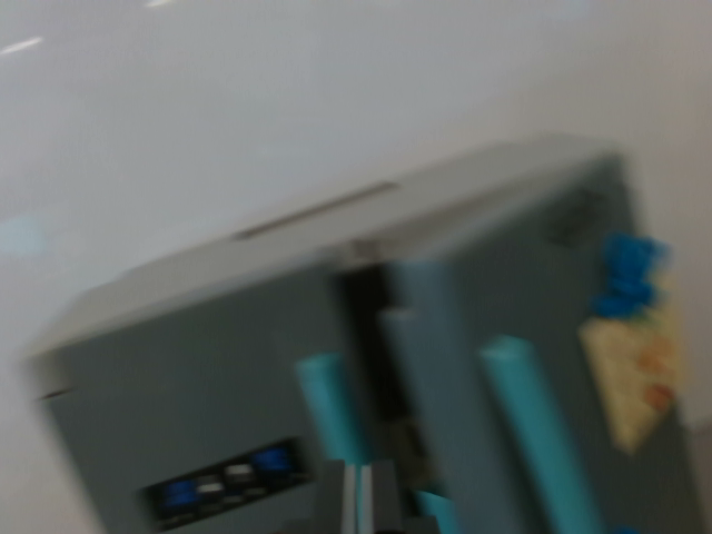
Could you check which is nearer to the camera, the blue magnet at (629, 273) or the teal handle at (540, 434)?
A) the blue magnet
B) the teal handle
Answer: B
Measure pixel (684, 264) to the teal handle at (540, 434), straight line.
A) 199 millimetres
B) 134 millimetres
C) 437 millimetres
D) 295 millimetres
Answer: C
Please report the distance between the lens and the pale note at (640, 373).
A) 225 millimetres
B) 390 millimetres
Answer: B
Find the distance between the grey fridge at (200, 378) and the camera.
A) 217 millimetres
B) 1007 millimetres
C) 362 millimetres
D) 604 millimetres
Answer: C
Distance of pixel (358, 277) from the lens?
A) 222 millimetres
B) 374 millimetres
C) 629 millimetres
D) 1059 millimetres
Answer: B
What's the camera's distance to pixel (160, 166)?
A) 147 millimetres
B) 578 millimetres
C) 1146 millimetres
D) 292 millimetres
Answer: B
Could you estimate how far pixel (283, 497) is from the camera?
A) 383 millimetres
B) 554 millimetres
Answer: A
